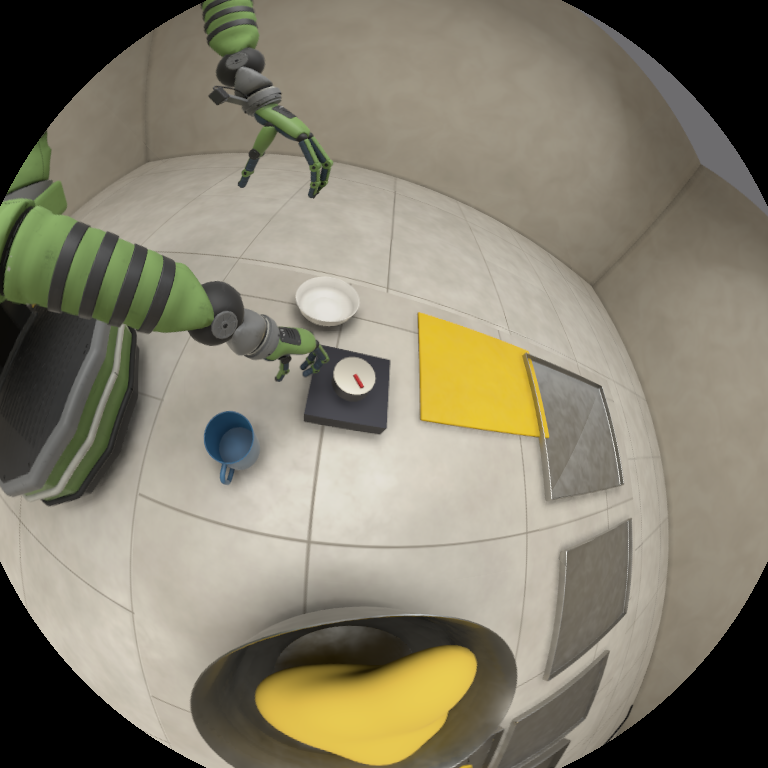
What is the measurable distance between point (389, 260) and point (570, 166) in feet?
7.444

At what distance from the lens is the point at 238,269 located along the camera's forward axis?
68.5cm

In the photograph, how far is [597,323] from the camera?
1.765 meters

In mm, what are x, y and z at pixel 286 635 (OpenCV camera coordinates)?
(-187, 483, 291)

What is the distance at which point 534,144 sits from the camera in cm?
121.7

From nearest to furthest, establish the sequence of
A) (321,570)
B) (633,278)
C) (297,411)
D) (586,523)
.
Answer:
(321,570) < (297,411) < (586,523) < (633,278)

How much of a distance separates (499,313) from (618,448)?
3.132ft

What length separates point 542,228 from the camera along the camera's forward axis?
1.965 meters

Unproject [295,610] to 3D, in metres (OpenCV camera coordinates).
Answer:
(-0.179, 0.457, 0.348)

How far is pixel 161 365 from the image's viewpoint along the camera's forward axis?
0.528 m

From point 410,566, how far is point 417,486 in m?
0.192

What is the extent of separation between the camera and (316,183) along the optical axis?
312mm

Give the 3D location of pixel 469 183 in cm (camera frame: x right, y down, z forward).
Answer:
(77.8, -182.5, 172.5)

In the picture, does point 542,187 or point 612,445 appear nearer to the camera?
point 612,445

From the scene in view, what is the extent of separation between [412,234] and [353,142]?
4.309 ft

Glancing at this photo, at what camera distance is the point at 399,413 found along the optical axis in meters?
0.632

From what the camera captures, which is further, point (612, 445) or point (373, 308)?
point (612, 445)

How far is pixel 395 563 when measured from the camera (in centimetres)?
45.8

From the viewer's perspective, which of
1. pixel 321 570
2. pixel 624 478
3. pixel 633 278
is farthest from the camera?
pixel 633 278

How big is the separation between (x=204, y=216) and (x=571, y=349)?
217.5 cm

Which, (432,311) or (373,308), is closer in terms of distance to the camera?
(373,308)

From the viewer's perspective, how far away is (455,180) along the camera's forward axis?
1.721 metres

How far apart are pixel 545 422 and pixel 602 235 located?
2.820 metres
